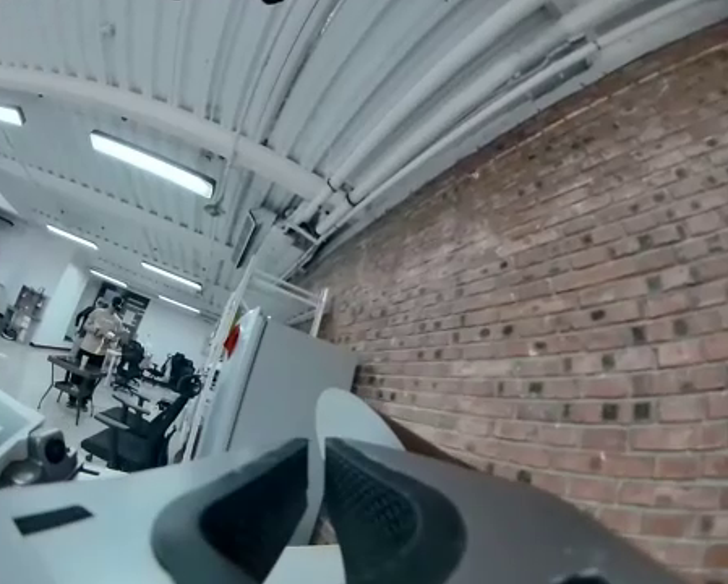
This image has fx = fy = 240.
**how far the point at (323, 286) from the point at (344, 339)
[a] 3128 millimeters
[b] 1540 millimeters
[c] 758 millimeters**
c

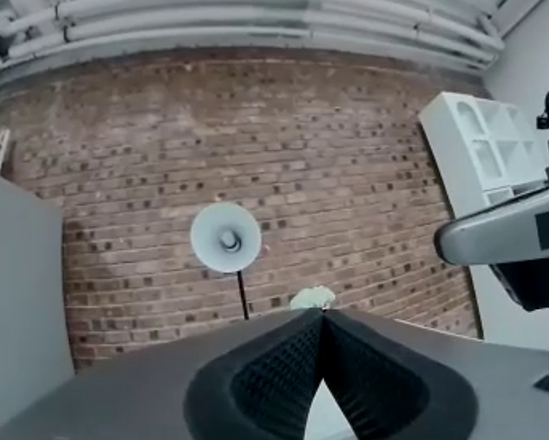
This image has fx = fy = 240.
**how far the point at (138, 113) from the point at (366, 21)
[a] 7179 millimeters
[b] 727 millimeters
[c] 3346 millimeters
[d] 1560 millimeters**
d

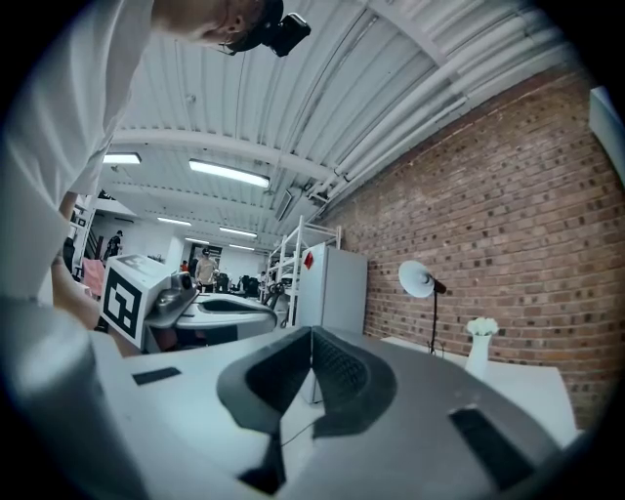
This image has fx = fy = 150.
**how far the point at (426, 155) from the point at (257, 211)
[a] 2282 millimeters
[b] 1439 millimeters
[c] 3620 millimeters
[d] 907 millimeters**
c

